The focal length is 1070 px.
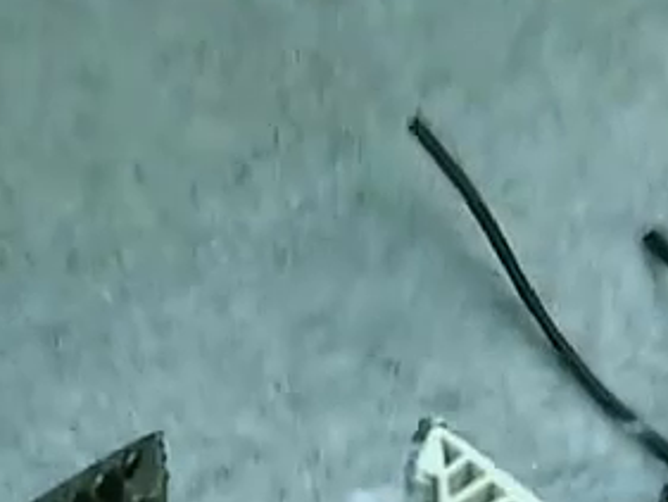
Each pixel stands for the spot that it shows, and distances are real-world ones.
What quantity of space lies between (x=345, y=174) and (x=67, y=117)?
0.071 m

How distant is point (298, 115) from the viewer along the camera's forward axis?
10.78 inches

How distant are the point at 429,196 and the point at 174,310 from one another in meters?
0.071

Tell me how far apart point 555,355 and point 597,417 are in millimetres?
19

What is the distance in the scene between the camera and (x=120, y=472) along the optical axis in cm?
12.4

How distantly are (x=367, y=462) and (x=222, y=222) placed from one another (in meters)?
0.069

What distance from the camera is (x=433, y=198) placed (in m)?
0.278

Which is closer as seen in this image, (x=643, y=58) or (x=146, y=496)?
(x=146, y=496)

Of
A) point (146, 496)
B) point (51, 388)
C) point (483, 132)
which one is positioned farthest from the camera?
point (483, 132)

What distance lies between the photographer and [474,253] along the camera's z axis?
0.278m

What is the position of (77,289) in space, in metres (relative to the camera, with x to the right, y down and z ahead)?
(-0.062, 0.009, 0.257)

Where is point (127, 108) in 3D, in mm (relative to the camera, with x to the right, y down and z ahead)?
(-51, -35, 265)

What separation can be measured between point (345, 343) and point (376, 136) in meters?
0.053

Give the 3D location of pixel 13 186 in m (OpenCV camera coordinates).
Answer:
(-0.078, -0.016, 0.257)

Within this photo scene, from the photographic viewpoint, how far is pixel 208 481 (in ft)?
0.840

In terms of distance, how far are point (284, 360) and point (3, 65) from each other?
0.100 meters

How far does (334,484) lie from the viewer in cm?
26.2

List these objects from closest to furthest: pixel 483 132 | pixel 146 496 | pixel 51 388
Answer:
pixel 146 496, pixel 51 388, pixel 483 132

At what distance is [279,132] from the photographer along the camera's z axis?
272 millimetres

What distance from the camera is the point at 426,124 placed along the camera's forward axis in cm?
28.0

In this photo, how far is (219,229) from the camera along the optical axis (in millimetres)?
266

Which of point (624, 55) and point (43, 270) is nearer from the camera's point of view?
point (43, 270)
